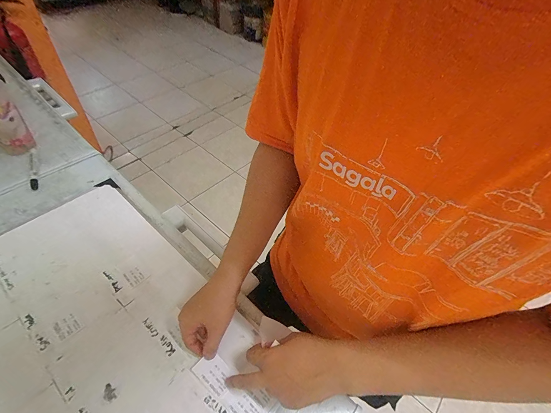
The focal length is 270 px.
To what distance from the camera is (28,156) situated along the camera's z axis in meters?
0.69

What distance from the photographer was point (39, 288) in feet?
1.55

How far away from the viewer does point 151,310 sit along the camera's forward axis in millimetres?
465

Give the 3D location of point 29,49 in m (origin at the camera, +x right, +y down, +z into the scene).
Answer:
(-1.211, -0.775, 1.332)

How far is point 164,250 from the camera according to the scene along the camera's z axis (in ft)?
1.80

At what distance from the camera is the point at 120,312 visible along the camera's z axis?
460 millimetres

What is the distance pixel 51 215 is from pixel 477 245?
0.72 metres

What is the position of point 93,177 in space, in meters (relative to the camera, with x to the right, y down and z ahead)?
(-0.442, -0.070, 0.658)

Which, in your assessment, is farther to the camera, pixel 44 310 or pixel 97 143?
pixel 97 143

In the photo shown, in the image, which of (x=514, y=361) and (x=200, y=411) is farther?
(x=200, y=411)

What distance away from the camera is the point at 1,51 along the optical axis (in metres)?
1.14

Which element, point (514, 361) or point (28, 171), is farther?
point (28, 171)

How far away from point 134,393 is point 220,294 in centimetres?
18.5

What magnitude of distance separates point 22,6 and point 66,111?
2.587 feet

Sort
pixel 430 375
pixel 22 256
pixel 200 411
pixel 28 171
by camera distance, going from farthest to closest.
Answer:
pixel 28 171 > pixel 22 256 > pixel 200 411 > pixel 430 375

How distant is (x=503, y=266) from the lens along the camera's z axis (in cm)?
19.3

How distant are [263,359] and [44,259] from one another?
1.495ft

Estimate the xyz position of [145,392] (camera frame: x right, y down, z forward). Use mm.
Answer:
(-189, 270, 392)

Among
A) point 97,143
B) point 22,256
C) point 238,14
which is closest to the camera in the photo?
point 22,256

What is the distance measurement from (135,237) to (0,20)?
1227mm

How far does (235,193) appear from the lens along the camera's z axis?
6.246 ft

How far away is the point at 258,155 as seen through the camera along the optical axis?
0.45 m

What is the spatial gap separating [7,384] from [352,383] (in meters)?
0.47
